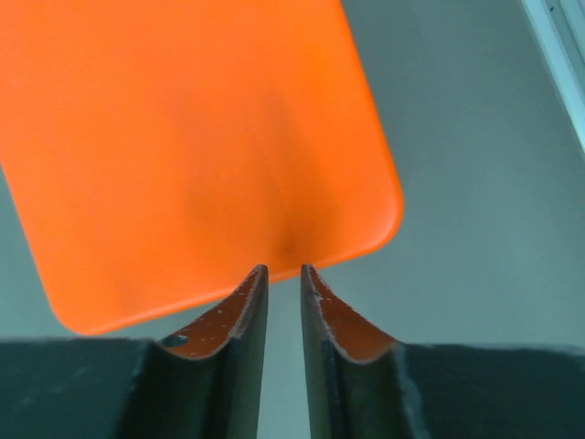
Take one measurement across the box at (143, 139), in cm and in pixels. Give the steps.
Actual span ≈ 18.1 cm
Opposite edges: (8, 180), (363, 73)
Span in pixels = √((363 − 8)² + (180 − 73)²) = 371 px
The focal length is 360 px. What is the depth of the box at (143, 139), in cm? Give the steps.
Depth = focal length × actual span ÷ span in pixels = 360 × 18.1 ÷ 371 = 17.6 cm
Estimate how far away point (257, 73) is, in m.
0.161
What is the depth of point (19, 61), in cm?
17.3
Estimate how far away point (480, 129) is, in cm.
21.2
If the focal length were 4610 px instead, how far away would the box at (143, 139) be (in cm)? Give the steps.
Depth = focal length × actual span ÷ span in pixels = 4610 × 18.1 ÷ 371 = 224.9 cm
